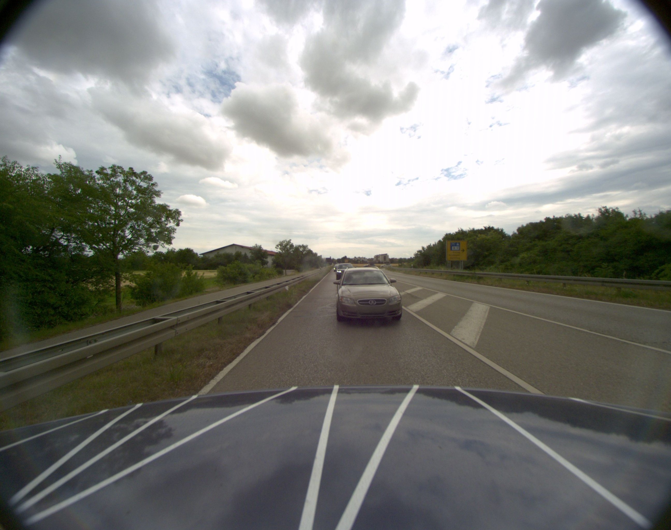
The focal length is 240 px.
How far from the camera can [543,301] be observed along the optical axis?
9240 millimetres

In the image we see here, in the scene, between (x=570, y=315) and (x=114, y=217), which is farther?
(x=114, y=217)

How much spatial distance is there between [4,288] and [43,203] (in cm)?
239

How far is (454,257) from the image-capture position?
76.6 ft

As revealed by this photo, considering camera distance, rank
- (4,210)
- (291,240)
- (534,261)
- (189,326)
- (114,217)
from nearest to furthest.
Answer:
(189,326) < (4,210) < (114,217) < (534,261) < (291,240)

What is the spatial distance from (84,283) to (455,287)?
56.3 feet

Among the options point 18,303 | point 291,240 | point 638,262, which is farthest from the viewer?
point 291,240

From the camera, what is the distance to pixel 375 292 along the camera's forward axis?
614cm

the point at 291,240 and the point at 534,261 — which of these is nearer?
the point at 534,261

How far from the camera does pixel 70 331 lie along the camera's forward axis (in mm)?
6402

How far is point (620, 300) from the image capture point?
7.91 meters

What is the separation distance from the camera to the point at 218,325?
5317 mm

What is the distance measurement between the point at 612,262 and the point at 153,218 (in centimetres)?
2898

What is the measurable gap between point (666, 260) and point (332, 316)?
847 inches

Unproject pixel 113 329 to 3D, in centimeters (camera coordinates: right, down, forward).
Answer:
(-650, 179, 686)

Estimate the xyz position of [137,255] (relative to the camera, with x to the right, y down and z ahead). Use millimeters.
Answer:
(-9166, -554, 10854)

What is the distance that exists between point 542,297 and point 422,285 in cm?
706

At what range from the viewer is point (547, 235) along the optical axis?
28.0m

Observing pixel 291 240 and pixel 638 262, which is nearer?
pixel 638 262

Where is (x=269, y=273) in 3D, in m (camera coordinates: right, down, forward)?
(-9.48, 0.77, 33.13)

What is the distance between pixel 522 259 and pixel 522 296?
16855mm

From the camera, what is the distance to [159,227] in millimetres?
10628

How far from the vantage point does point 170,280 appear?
1241cm
